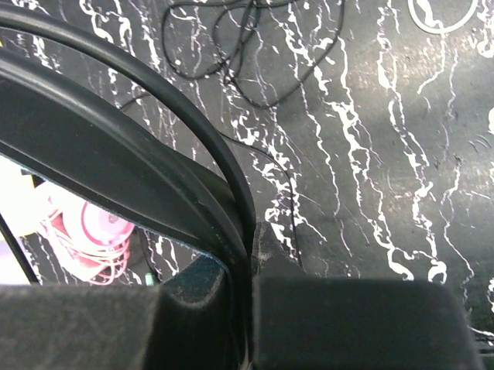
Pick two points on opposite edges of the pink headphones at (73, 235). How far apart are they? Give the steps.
Actual span ≈ 14.1 cm
Edge pixels: (41, 219), (126, 261)
Apparent span = √((126 − 41)² + (261 − 219)²) = 95 px
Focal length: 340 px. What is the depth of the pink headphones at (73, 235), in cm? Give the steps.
Depth = focal length × actual span / apparent span = 340 × 14.1 / 95 = 50.5 cm
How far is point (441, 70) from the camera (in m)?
0.356
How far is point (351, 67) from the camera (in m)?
0.387
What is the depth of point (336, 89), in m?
0.399
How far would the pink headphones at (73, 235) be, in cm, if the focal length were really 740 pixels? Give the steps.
Depth = focal length × actual span / apparent span = 740 × 14.1 / 95 = 109.8 cm
